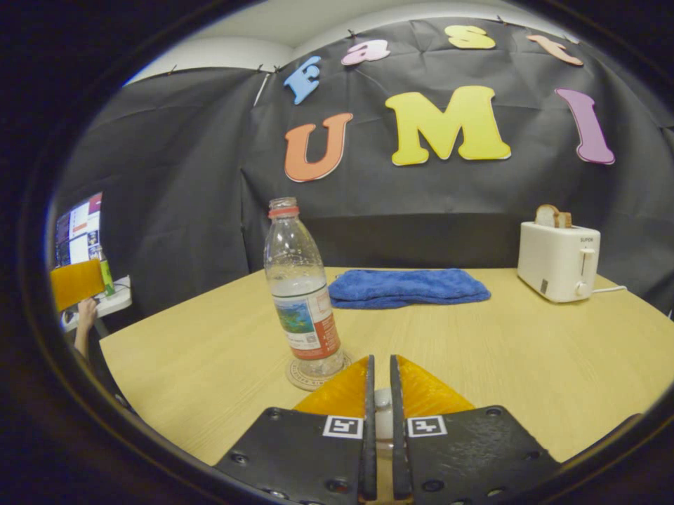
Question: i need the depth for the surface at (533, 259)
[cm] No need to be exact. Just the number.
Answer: 36

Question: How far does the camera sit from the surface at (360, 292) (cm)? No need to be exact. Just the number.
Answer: 45

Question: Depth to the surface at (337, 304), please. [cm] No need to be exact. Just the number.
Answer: 44

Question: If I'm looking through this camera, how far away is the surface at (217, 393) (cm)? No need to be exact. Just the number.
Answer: 20

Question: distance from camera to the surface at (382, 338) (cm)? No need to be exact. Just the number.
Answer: 31

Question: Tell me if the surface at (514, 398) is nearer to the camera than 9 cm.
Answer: no

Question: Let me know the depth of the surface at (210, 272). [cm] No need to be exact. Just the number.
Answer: 91

